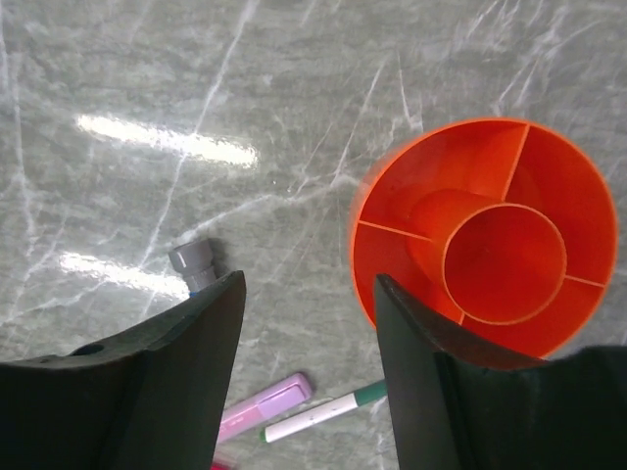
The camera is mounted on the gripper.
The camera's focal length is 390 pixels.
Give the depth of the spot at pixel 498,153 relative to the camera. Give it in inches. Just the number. 8.8
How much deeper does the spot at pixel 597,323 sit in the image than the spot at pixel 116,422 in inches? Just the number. 9.8
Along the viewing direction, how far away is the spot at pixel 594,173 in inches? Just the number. 8.1
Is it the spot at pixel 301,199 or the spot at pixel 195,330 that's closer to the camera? spot at pixel 195,330
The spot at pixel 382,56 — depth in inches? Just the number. 11.5
